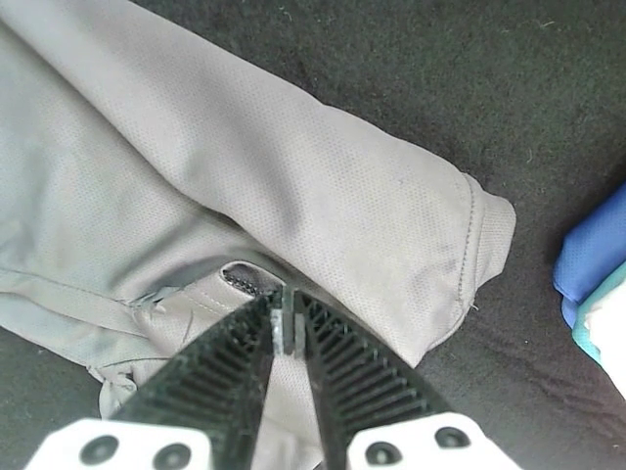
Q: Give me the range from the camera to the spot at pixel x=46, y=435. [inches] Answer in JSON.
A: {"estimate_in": 9}
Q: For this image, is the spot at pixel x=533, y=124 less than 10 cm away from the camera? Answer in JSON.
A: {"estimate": false}
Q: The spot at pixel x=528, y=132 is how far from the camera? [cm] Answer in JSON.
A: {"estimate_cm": 20}
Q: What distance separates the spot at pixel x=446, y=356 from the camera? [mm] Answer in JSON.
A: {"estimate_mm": 226}
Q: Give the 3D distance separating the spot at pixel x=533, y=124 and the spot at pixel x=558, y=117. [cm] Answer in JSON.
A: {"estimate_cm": 1}
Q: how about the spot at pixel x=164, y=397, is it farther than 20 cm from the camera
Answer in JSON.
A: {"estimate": false}
